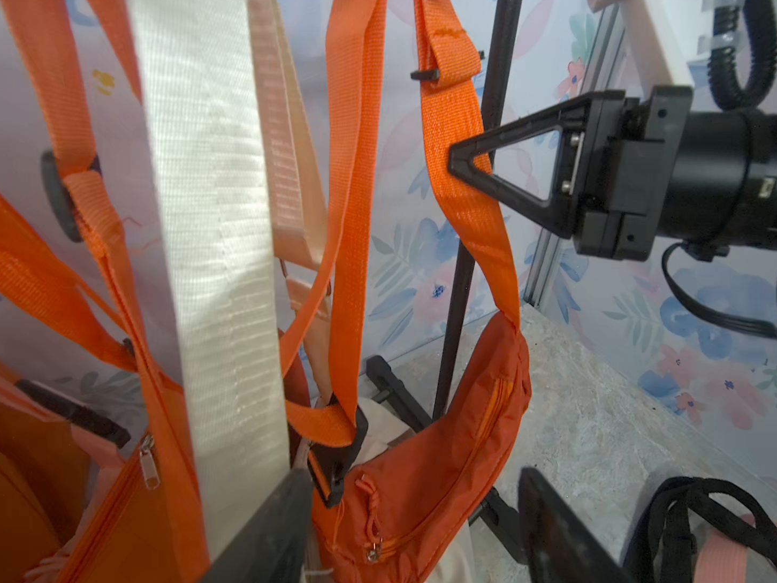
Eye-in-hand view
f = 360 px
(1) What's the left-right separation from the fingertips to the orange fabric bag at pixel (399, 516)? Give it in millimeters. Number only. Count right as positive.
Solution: -15
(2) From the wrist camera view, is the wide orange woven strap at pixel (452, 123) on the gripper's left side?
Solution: Nope.
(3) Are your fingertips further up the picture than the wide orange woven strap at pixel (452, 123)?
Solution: Nope.
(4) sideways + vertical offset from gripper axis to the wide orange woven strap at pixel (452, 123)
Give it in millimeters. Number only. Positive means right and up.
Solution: [21, 69]
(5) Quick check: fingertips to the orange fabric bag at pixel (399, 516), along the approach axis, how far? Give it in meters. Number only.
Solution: 0.139
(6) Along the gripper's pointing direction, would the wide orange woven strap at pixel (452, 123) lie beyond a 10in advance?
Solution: Nope.
